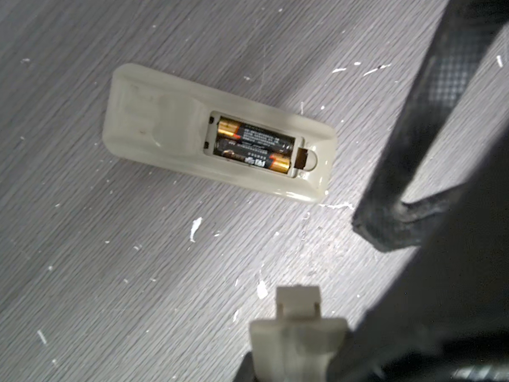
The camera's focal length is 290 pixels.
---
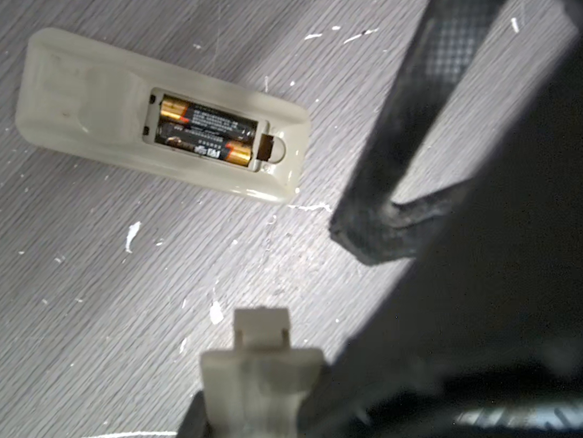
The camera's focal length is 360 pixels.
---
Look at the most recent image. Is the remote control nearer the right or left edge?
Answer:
left
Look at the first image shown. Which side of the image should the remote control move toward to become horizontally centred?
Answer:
right
